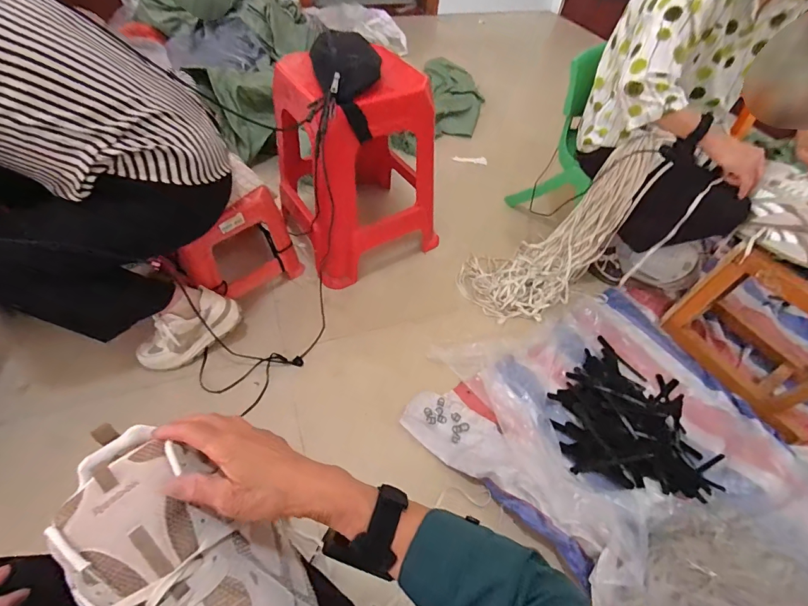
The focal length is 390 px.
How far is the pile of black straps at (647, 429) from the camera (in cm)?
91.5
